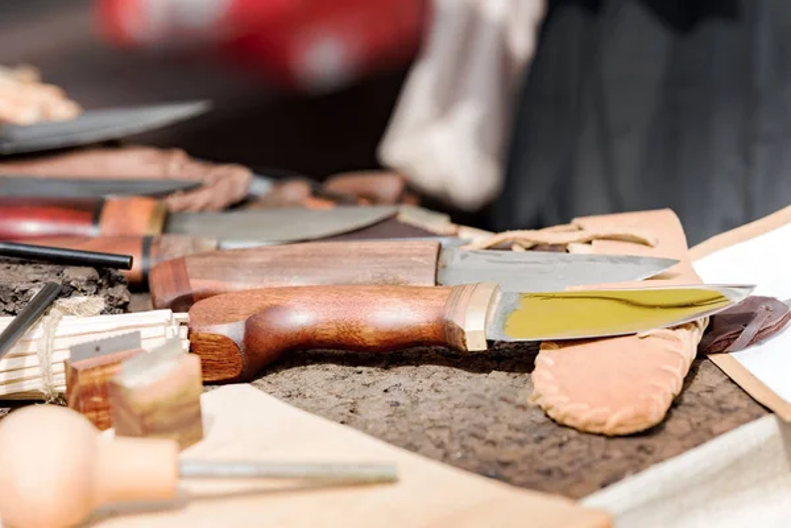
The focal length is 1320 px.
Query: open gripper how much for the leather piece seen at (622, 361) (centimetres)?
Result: 5.4 centimetres.
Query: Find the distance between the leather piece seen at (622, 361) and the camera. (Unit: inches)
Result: 19.8 inches.
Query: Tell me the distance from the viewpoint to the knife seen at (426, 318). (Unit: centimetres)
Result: 53.3 centimetres.
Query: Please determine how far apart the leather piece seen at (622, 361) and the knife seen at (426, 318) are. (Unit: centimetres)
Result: 8.2 centimetres.
